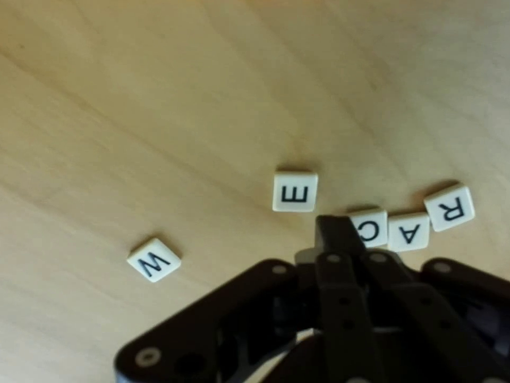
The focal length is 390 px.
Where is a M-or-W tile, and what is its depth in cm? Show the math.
Pixel: (154, 261)
Edge pixels: (139, 247), (169, 274)
Apparent span = √((169 − 139)² + (274 − 247)²) = 40 px
Actual span ≈ 1.9 cm
Depth = focal length × actual span ÷ apparent span = 390 × 1.9 ÷ 40 = 18.5 cm
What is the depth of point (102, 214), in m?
0.176
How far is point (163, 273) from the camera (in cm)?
18.8
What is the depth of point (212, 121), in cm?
15.6
